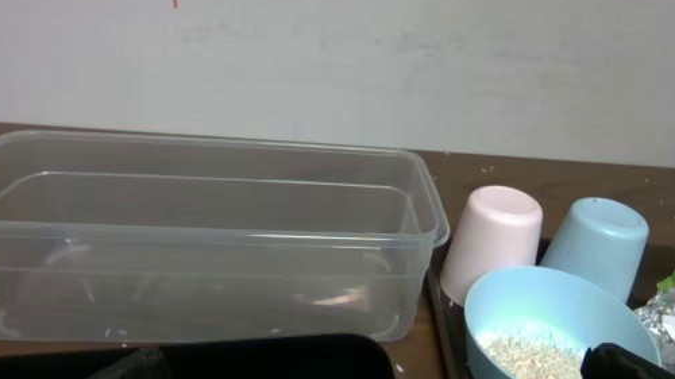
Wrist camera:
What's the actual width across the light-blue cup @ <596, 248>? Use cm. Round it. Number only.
6
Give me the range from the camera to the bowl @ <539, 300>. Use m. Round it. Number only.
0.33
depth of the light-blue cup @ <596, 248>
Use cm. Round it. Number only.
32
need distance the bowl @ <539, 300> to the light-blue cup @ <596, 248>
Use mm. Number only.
56
